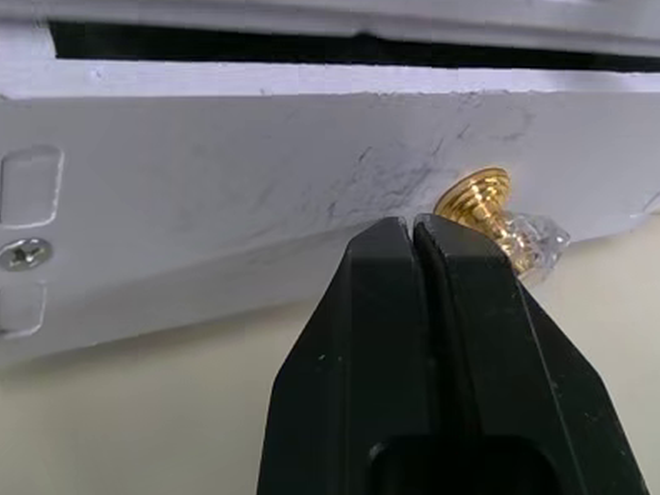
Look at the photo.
> What's the z-distance of pixel (405, 222) from the camera?
It's roughly 10.8 centimetres from the lens.
> Is the separation between pixel (119, 334) and the camera under 5 centimetres?
no
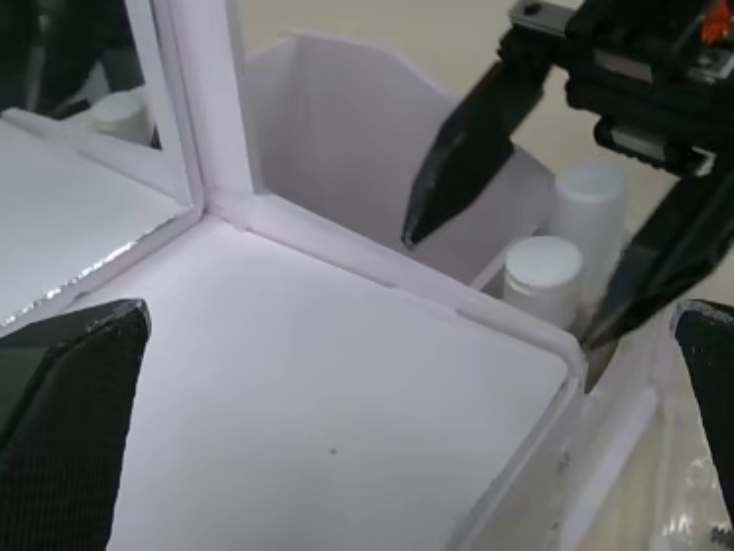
> What's the z-distance of pixel (593, 540) from the camera?
It's roughly 29.5 centimetres from the lens.
> Is the separation between pixel (311, 343) and the camera under 30 centimetres?
yes
